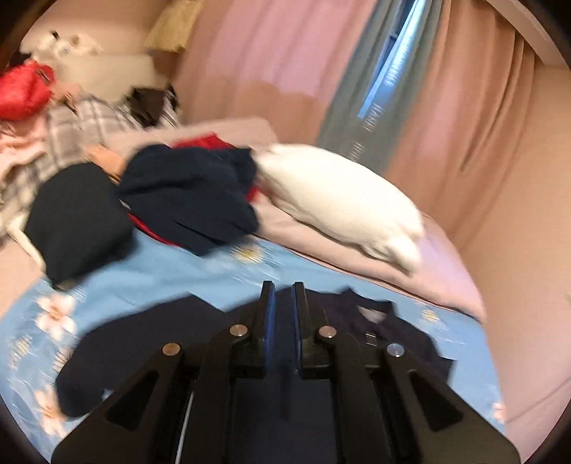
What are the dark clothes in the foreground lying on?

They are lying on a bed with a blue flowered sheet.

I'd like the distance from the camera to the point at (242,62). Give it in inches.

34.7 inches.

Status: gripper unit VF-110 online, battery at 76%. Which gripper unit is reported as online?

The gripper unit reported online is VF-110.

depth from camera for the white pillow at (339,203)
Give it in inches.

23.8 inches.

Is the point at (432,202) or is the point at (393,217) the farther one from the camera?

The point at (432,202).

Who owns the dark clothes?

Can't tell from the photo.

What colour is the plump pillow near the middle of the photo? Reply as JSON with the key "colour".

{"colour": "white"}

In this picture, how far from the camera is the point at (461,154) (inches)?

38.7 inches.

